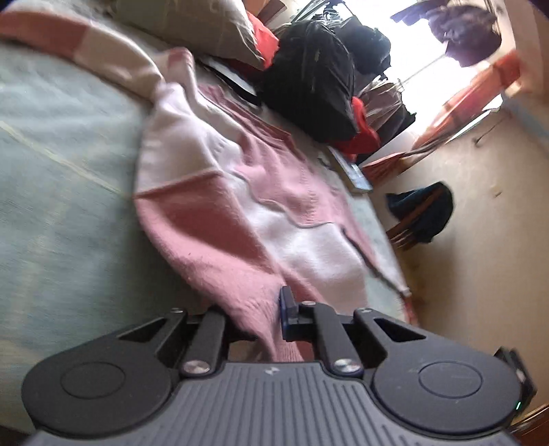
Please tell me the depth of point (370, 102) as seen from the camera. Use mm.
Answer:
1842
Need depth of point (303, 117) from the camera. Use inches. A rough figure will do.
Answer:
27
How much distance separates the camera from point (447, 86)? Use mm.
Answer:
1947
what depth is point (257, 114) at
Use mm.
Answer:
545
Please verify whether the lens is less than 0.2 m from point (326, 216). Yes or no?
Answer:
No.
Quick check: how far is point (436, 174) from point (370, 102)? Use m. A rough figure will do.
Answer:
0.81
